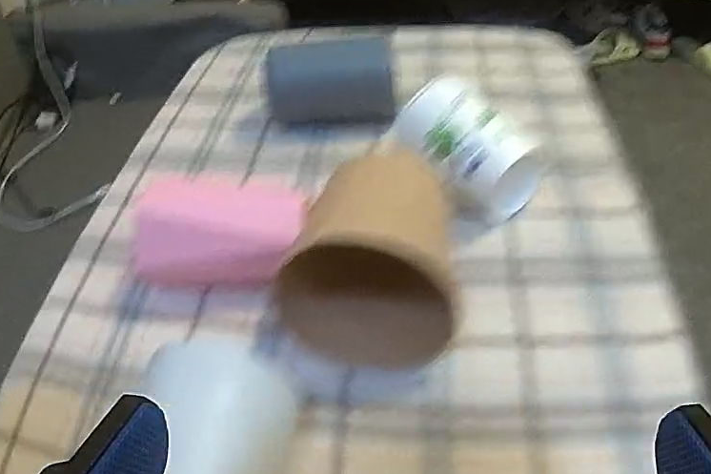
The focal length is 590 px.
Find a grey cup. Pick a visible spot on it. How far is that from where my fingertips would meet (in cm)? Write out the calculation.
Where the fingertips would meet: pixel (419, 394), depth ~ 12.9 cm
Grey cup: pixel (329, 79), depth ~ 42.8 cm
Ahead = object depth - fingertip depth = 42.8 - 12.9 = 29.9 cm
Right of the fingertips ~ -6.5 cm
Down from the fingertips ~ -15.1 cm
Distance = sqrt(ahead**2 + right**2 + down**2) = sqrt(29.9**2 + (-6.5)**2 + (-15.1)**2) = 34.1 cm
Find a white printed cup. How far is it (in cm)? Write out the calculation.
Position in the image: (471, 146)
Opposite edges: (415, 95), (524, 205)
Size in the image = sqrt((524 - 415)**2 + (205 - 95)**2) = 155 px
Actual size ~ 9.9 cm
Distance = focal length * actual size / size in the image = 590 * 9.9 / 155 = 37.7 cm
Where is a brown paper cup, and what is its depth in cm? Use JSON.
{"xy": [368, 260], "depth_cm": 34.5}
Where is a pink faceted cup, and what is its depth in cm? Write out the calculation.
Position in the image: (215, 232)
Opposite edges: (216, 287), (219, 179)
Size in the image = sqrt((219 - 216)**2 + (287 - 179)**2) = 108 px
Actual size ~ 6.1 cm
Distance = focal length * actual size / size in the image = 590 * 6.1 / 108 = 33.3 cm
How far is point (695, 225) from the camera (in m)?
1.109
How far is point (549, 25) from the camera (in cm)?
178.0
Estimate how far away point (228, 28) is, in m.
0.867
